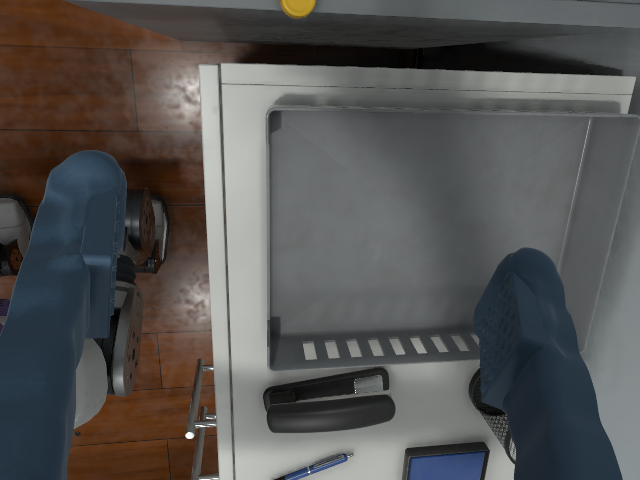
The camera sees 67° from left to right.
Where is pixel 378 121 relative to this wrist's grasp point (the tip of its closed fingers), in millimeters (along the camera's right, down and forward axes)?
(58, -117, 337)

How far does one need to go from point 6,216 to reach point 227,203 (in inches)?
37.80

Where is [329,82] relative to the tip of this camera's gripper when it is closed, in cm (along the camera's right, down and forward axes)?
(1.0, -15.0, 32.2)

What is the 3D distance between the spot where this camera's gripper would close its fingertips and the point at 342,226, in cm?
37.0

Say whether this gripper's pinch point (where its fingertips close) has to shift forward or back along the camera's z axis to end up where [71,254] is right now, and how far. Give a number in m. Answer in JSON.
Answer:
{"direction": "back", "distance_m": 0.046}

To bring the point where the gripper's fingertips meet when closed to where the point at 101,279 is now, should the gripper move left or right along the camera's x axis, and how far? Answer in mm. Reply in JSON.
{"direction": "left", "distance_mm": 41}

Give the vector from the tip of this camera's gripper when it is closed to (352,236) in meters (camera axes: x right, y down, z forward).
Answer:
(0.035, -0.005, 0.374)

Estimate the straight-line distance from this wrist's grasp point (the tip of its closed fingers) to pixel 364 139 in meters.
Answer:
0.36

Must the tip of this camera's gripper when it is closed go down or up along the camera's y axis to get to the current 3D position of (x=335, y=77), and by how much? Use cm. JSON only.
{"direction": "up", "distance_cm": 15.4}

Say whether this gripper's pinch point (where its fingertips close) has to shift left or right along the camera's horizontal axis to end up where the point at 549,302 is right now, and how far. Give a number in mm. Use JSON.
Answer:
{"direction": "right", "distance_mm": 58}

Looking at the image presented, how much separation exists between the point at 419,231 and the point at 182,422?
1.27 metres

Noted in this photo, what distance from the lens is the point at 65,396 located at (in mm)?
69

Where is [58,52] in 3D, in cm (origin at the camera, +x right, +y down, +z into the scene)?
(-60.3, -43.2, 112.0)

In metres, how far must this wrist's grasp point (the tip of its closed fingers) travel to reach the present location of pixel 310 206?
0.36

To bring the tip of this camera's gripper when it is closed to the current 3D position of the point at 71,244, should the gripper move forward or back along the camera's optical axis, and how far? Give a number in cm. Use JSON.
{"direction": "back", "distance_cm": 4.3}

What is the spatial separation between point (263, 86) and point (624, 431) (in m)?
0.55

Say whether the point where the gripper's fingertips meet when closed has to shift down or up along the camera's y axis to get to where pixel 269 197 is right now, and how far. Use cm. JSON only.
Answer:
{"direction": "up", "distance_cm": 4.3}

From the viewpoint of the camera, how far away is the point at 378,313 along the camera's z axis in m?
0.55

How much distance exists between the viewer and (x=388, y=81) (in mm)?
465

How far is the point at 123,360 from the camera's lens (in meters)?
0.80
